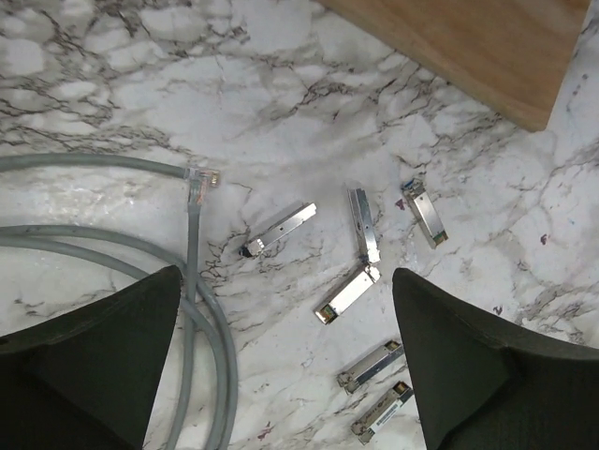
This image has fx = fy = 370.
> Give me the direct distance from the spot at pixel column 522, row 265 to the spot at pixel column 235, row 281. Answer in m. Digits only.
0.255
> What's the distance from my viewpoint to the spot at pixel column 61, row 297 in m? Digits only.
0.227
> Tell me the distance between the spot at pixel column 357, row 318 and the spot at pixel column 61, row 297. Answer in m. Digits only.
0.204
